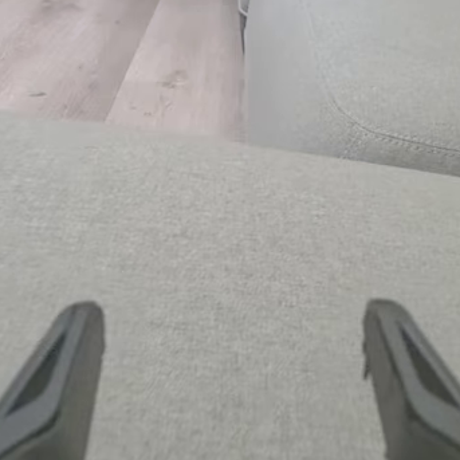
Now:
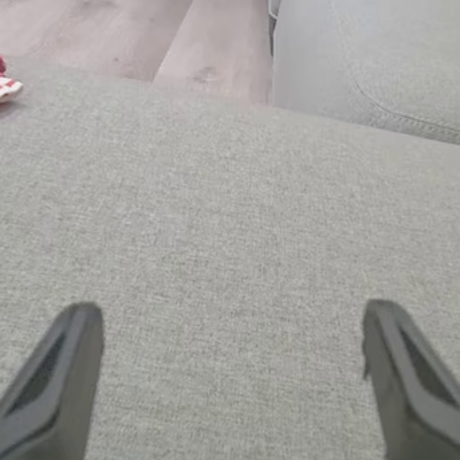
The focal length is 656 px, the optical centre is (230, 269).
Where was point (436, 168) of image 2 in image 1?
[431, 221]
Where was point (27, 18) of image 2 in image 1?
out of view
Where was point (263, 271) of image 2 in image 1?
[219, 417]
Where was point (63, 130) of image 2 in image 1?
out of view
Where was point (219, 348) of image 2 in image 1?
out of view
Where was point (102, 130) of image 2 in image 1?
[20, 208]
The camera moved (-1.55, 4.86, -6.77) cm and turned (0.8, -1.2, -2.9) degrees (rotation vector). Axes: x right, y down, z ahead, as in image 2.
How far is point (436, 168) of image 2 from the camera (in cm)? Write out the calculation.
Same point in image 1: (431, 221)
Lens distortion: small
With the camera's turn undone = (431, 221) rotated by (-0.8, 1.2, 2.9) degrees = (448, 241)
Disparity in y = 241 - 168 = 73 px
Pixels from centre = 241 - 269 = -28 px
Depth = (focal length · move down - pixels from centre · move ahead) / disparity = (656 · 4.86 - (-28) · (-6.77)) / 73 = (3188.16 - 189.56) / 73 = 2998.6 / 73 = 41.1 cm
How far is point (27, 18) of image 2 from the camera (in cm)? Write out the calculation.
Same point in image 1: out of view, so can't triangulate
Depth by eye ≈ 169.0 cm
